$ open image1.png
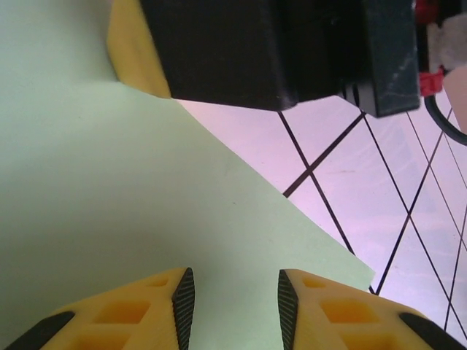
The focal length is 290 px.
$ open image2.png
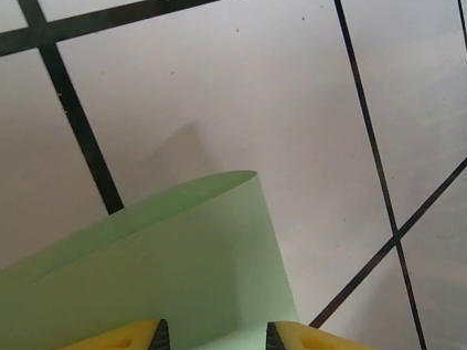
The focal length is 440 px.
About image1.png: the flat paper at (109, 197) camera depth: 4 in.
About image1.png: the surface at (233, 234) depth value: 5 in.
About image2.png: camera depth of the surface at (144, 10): 4 in.
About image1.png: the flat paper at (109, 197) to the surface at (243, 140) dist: 3 in.
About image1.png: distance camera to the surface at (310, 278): 3 in.
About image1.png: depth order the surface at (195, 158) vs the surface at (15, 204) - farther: The surface at (195, 158).
